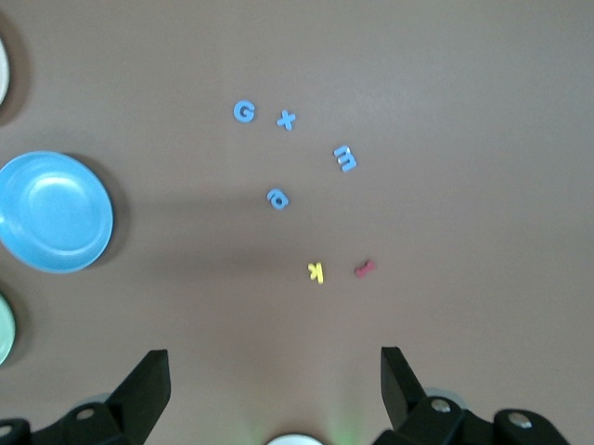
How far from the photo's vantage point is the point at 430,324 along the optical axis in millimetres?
629

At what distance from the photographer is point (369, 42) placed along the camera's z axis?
0.530 meters

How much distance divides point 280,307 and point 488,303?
36.1cm

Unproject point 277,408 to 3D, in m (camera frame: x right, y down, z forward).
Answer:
(-0.040, 0.349, 0.675)

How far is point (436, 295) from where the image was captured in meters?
0.617

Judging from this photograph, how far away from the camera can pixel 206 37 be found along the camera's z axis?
534 millimetres

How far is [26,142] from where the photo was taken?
22.64 inches

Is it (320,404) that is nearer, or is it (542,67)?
(542,67)

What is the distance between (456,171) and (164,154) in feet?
1.530

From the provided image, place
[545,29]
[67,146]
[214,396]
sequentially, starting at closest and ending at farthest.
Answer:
[545,29] → [67,146] → [214,396]

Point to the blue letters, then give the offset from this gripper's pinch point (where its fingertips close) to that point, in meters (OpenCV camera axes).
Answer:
[277, 197], offset (-0.023, -0.102, 0.419)

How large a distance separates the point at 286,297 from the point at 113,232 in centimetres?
31.3

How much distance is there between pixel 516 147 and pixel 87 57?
67.8 centimetres

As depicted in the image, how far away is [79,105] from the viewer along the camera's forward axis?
1.838 ft

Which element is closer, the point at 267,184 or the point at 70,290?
the point at 267,184

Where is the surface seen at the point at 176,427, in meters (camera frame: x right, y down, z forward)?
(-0.237, 0.396, 0.690)

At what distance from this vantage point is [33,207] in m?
0.589

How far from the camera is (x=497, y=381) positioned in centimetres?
65.2
